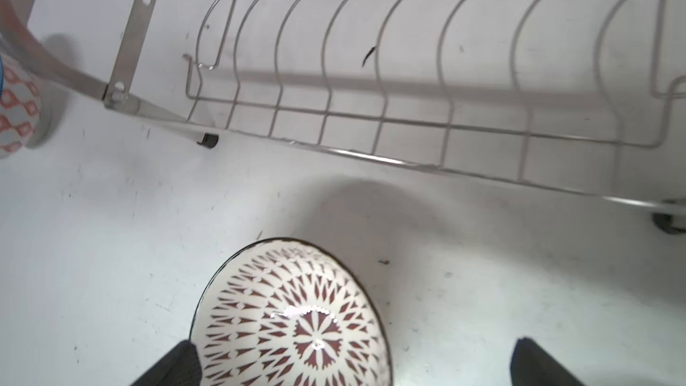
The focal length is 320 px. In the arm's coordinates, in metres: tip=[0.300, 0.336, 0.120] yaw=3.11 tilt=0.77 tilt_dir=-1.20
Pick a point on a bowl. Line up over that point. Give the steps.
Bowl: at (292, 351)
Going straight down, the gripper lands at: (416, 302)
Offset right in the picture ≈ -0.077 m
Offset up in the picture ≈ -0.028 m
Picture right, in the arm's axes = (cos(yaw), sin(yaw)) = (cos(3.11), sin(3.11)) = (-1.000, 0.032)
Picture up, in the arm's axes = (-sin(yaw), cos(yaw)) = (-0.032, -1.000)
Move = offset right · picture right + offset up · picture up = -0.077 · (-1.000, 0.032) + (-0.028) · (-0.032, -1.000) = (0.078, 0.026) m
Goal = tip + move = (0.300, 0.336) + (0.078, 0.026) = (0.378, 0.362) m
Distance to move = √(0.078² + 0.026²) = 0.082 m
Lined up before moving (within 0.02 m)? 0.082 ≥ 0.02, so no
